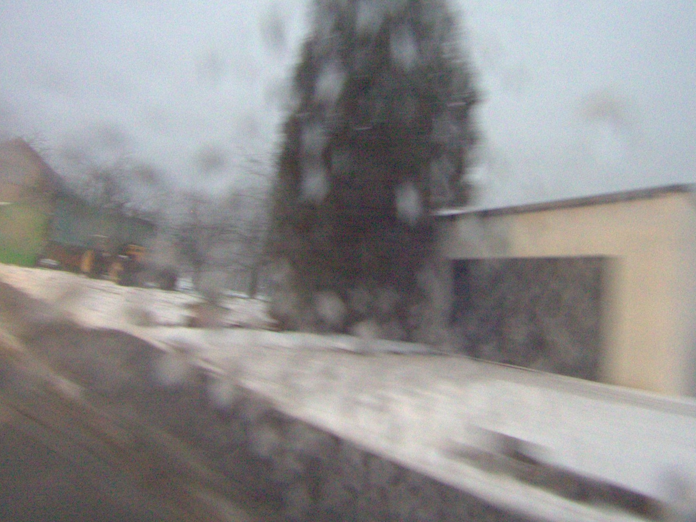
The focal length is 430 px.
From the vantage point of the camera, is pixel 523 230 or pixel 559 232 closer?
pixel 559 232

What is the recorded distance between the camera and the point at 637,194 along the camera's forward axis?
6688mm

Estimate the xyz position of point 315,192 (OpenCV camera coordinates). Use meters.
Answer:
(-0.63, -1.28, 8.47)

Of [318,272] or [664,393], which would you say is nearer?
[664,393]

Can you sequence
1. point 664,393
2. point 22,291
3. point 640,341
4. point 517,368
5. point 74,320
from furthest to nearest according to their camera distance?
1. point 22,291
2. point 517,368
3. point 74,320
4. point 640,341
5. point 664,393

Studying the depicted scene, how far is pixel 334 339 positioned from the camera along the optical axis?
334 inches

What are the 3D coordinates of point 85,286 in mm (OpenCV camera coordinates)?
(-6844, 654, 11706)

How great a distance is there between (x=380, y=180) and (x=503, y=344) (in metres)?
4.16

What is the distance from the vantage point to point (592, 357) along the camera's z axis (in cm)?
726

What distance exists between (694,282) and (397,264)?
17.2ft

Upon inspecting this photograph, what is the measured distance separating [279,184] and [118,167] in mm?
16767

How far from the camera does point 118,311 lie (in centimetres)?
884

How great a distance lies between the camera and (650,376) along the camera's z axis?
632cm

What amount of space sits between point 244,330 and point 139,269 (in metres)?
8.49

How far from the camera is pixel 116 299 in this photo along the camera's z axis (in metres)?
10.2

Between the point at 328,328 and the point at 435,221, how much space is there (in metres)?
3.38

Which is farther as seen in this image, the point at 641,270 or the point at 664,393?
the point at 641,270

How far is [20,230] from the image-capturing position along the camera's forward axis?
1481 cm

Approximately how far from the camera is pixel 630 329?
6.62 m

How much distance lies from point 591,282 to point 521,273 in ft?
4.60

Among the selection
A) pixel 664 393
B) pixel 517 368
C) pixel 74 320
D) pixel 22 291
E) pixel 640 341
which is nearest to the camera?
pixel 664 393

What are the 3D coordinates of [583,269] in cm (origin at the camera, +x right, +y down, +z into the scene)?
(428, 14, 754)

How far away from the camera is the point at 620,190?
6.98 m
